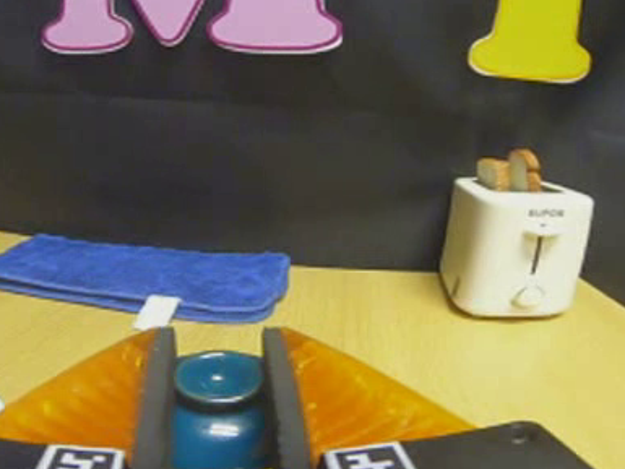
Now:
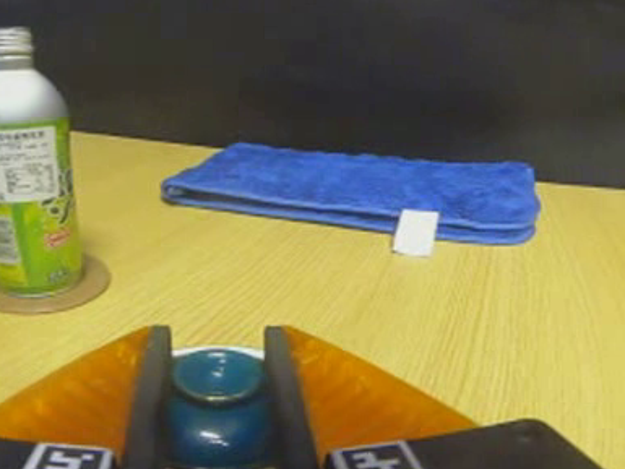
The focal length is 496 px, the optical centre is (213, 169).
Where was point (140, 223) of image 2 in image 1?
out of view
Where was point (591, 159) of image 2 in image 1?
[356, 245]
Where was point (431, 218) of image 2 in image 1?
[172, 302]
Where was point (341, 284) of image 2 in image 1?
[78, 356]
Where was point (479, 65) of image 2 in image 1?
[238, 167]
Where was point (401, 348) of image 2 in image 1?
hidden
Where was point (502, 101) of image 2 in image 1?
[261, 197]
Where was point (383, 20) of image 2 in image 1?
[152, 129]
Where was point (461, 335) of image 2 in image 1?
hidden
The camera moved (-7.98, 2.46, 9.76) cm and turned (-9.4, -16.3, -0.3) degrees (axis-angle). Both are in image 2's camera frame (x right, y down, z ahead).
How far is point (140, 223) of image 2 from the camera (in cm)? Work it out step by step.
In image 1: out of view, so can't triangulate
Estimated depth ≈ 39.4 cm
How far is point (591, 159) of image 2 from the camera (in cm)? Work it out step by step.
In image 1: (356, 245)
Lens distortion: too large to triangulate
Estimated depth ≈ 39.8 cm
